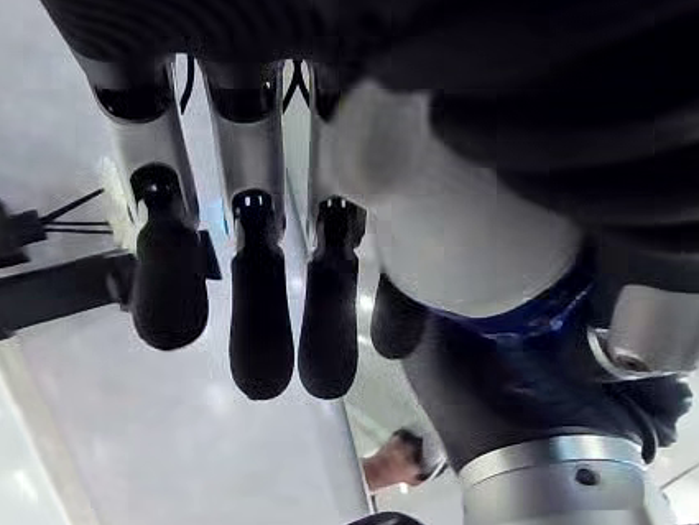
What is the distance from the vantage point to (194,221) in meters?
0.132

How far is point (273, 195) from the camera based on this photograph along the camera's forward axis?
14.8cm

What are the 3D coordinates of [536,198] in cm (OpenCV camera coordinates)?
(3.5, -1.2, 9.4)

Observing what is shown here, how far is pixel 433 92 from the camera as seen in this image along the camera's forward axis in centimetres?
7.7

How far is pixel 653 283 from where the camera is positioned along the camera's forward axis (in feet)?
0.379

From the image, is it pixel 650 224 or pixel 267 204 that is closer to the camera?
pixel 650 224

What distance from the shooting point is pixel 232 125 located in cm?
13.4

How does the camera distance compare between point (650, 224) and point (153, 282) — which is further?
point (153, 282)

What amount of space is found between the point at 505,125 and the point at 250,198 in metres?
0.087

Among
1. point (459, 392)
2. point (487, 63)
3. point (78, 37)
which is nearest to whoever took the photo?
point (487, 63)

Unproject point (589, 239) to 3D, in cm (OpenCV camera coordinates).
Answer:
(5.9, -0.6, 12.3)

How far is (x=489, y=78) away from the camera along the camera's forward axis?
6.7 centimetres

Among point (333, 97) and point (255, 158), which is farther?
point (255, 158)

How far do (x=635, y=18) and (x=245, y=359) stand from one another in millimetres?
122

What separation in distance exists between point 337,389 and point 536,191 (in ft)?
0.312

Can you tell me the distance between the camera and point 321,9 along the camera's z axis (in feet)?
0.218

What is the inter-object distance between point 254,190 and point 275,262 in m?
0.022

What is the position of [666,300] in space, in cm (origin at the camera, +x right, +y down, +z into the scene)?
(7.4, 0.9, 11.6)

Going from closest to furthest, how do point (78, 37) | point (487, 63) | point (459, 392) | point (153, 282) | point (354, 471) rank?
point (487, 63)
point (78, 37)
point (153, 282)
point (459, 392)
point (354, 471)

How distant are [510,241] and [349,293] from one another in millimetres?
56

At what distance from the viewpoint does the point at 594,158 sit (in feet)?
0.260

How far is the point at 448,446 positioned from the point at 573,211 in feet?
0.370

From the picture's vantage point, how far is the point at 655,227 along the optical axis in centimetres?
9.0
